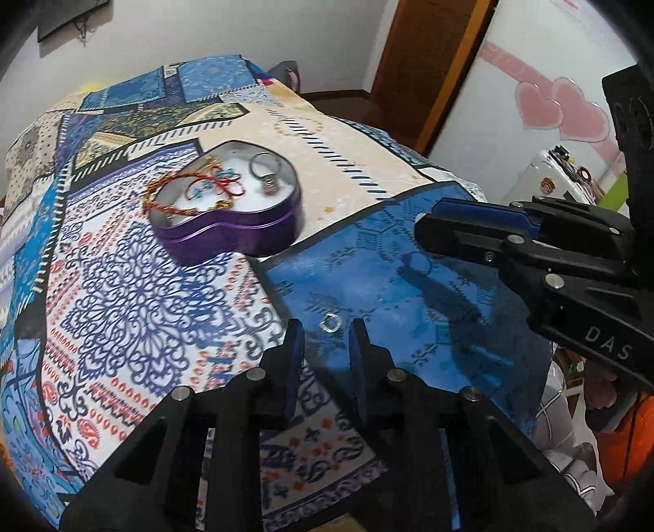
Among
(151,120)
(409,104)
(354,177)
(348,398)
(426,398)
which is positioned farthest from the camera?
(409,104)

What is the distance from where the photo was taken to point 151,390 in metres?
0.096

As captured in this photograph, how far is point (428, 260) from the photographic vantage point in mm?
154

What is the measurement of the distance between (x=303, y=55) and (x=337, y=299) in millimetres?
1840

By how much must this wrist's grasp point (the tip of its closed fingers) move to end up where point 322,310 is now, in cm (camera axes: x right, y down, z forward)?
(-0.3, -0.9, 0.6)

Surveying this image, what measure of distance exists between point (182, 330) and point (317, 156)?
0.180 metres

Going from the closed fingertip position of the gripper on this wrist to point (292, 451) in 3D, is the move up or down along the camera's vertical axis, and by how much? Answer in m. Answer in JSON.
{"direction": "down", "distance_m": 0.051}

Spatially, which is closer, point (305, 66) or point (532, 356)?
point (532, 356)

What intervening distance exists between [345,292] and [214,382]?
0.087 m

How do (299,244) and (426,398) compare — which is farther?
(299,244)

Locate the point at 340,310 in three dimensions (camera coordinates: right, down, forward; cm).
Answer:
(0.7, 2.5, 13.7)

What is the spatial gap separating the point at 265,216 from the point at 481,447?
5.30 inches

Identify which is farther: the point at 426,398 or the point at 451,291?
the point at 451,291

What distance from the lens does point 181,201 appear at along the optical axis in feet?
0.496

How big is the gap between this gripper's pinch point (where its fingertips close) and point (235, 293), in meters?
0.056

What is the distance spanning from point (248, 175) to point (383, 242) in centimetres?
10.6

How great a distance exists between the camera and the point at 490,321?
0.132 meters

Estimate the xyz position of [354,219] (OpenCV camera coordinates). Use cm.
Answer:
(1.9, -3.1, 17.0)

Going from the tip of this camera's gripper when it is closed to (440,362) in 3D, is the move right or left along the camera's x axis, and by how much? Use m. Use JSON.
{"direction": "right", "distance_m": 0.061}

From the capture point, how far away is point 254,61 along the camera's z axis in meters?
1.126

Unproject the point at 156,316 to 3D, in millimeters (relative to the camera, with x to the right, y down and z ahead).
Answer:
(-101, 31, 122)

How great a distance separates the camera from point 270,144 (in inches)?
8.81

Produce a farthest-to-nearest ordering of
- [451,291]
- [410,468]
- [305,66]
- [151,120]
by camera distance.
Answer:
1. [305,66]
2. [151,120]
3. [451,291]
4. [410,468]

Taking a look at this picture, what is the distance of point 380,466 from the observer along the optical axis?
0.281 feet

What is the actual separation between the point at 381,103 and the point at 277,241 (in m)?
2.157

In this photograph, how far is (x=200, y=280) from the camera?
0.141 metres

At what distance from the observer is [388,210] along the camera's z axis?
6.90 inches
